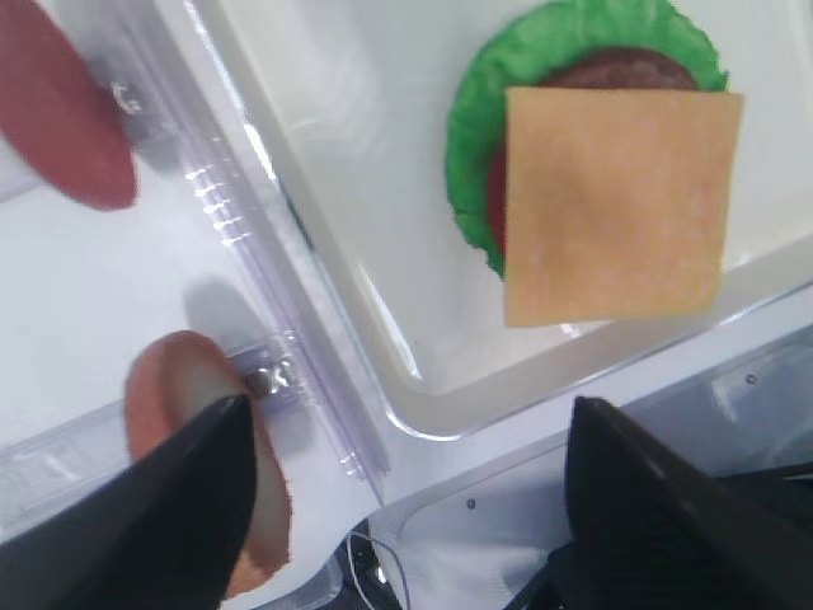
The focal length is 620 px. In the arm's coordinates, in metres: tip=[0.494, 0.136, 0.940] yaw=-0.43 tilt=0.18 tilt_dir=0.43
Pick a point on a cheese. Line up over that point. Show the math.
Cheese: pixel (619, 174)
Where the gripper would land: (364, 256)
Error right in the image ≈ 0.089 m
Error up in the image ≈ 0.038 m
Image right, in the arm's axes = (cos(yaw), sin(yaw)) = (cos(-0.43), sin(-0.43)) = (0.909, -0.417)
Image up, in the arm's axes = (-sin(yaw), cos(yaw)) = (0.417, 0.909)
Move = error right × image right + error up × image up = 0.089 × (0.909, -0.417) + 0.038 × (0.417, 0.909) = (0.097, -0.003) m
Target = tip + move = (0.494, 0.136) + (0.097, -0.003) = (0.591, 0.133) m
Length of the move = √(0.097² + (-0.003)²) = 0.097 m
Lined up to begin with (within 0.02 m)? 0.097 ≥ 0.02, so no
